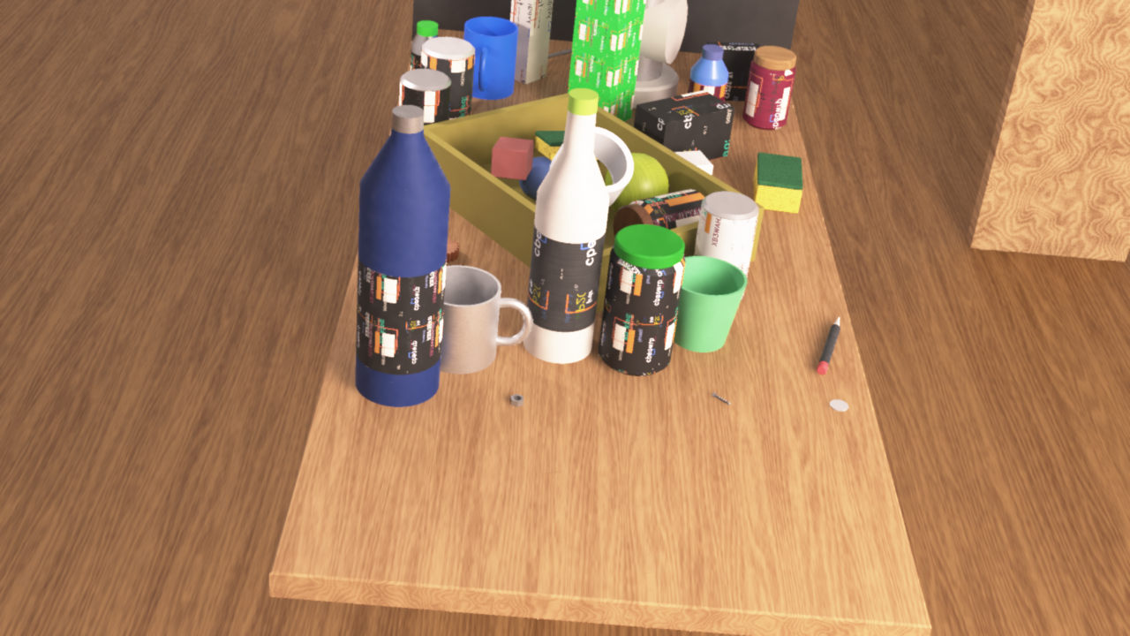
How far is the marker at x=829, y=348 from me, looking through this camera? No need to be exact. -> 173 cm.
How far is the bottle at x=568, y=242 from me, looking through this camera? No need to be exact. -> 160 cm.
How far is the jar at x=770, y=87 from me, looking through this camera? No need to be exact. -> 221 cm.
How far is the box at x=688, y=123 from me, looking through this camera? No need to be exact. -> 208 cm.
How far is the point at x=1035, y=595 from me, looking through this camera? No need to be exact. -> 254 cm.
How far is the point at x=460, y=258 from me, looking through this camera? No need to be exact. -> 185 cm.
